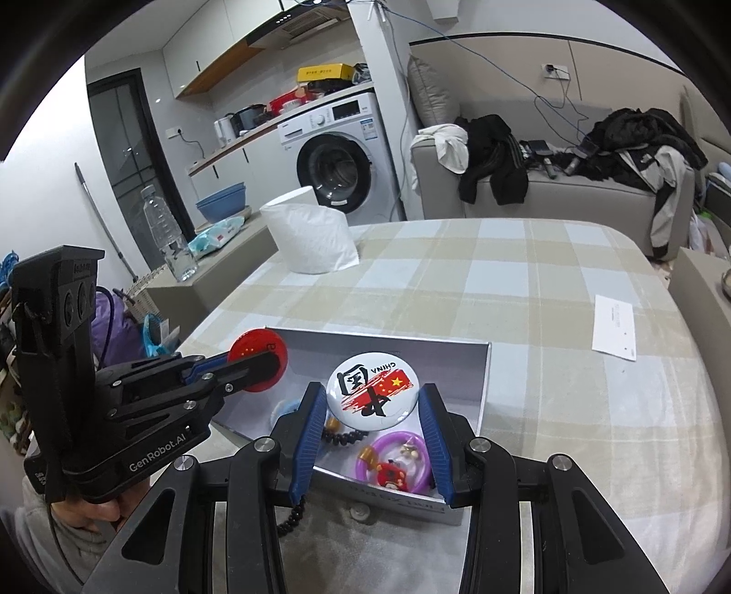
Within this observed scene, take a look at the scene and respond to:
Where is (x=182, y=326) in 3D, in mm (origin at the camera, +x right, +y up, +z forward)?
(-450, -20, 552)

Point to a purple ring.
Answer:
(392, 460)

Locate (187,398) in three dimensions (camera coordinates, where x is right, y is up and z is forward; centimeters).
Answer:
(-9.0, -3.9, 11.0)

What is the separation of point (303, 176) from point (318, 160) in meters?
0.13

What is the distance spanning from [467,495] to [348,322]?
0.841 ft

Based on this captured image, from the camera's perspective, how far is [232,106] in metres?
1.70

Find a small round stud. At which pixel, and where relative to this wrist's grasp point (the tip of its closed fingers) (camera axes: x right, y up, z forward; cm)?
(359, 511), offset (-1.0, -8.1, 1.2)

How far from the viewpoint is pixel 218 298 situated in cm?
48.8

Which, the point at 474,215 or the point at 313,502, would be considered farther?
the point at 474,215

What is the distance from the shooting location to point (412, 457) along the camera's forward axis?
167 millimetres

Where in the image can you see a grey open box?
[484,379]

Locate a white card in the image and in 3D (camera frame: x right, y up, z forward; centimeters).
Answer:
(614,326), at (23.2, -0.9, 19.8)

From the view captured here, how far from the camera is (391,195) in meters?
1.36

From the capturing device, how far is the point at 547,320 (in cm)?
23.4

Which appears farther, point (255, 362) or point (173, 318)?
point (173, 318)

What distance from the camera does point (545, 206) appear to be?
878 millimetres

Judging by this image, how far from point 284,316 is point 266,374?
20.4 cm

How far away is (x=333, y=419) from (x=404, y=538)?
0.341 ft

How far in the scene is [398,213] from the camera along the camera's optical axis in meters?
1.42

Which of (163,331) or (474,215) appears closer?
(163,331)

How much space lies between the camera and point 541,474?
0.210 ft
